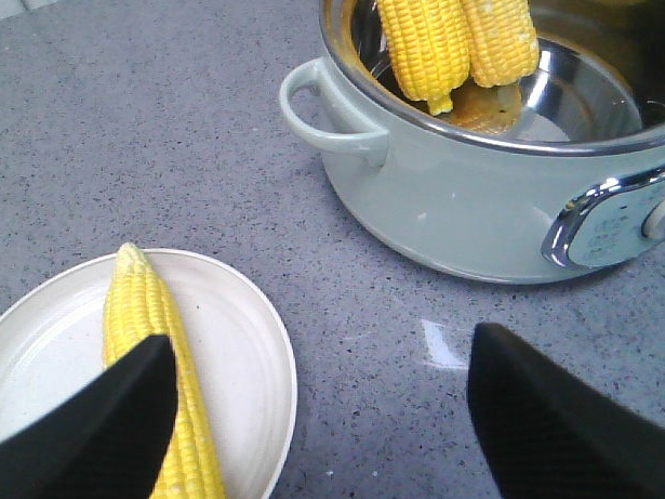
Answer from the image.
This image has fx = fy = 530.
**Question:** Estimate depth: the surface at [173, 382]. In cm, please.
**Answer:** ~11.8 centimetres.

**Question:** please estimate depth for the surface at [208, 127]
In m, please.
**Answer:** ~0.454 metres.

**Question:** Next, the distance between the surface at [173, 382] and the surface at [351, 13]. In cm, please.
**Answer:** ~27.8 centimetres.

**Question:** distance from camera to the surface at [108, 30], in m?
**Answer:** ~0.537 metres.

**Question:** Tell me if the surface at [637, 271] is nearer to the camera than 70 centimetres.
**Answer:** Yes.

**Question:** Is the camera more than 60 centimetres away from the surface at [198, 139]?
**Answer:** No.

